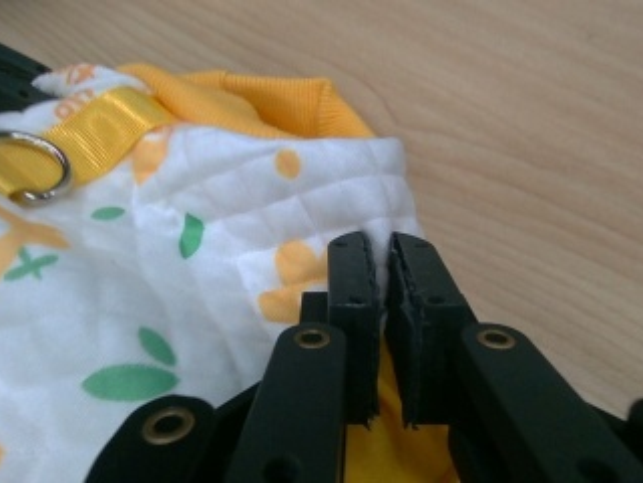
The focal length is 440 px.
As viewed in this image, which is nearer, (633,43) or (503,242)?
(503,242)

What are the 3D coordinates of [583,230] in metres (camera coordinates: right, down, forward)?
(0.088, -0.004, 0.142)

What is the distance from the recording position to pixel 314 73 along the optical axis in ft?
0.651

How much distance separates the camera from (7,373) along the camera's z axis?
0.238 ft

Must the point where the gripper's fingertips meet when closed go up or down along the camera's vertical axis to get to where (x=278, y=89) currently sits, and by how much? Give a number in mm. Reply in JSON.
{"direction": "up", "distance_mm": 51}

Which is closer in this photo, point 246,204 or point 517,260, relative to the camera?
point 246,204

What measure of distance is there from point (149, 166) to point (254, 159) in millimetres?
25

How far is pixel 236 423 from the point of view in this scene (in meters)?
0.061

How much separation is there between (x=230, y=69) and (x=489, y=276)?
15.0 centimetres

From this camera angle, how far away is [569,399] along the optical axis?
54 mm

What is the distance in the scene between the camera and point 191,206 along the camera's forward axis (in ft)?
0.305

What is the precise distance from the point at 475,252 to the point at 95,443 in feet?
0.384

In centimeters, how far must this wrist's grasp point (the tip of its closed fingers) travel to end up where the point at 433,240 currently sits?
4.4

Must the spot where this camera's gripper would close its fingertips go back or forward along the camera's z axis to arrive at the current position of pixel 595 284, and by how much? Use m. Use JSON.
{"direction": "forward", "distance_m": 0.021}

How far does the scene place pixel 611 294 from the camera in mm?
130

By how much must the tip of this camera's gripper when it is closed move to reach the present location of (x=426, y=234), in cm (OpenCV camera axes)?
(2.3, -0.9, 3.7)

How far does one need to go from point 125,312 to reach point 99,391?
1.4cm

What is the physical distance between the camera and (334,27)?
0.215 metres

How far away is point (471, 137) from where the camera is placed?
0.553ft

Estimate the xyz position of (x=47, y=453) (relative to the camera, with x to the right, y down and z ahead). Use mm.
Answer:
(-44, 34, 71)

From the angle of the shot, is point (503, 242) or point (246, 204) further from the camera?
point (503, 242)

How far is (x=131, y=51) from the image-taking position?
0.223 metres

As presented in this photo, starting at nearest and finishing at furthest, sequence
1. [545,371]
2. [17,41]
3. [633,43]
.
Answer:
1. [545,371]
2. [633,43]
3. [17,41]

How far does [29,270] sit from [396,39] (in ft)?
0.609

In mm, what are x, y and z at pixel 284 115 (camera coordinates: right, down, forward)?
(-11, -38, 131)

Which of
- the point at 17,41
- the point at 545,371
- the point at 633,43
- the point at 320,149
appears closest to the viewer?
the point at 545,371

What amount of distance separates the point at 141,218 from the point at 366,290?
0.051m
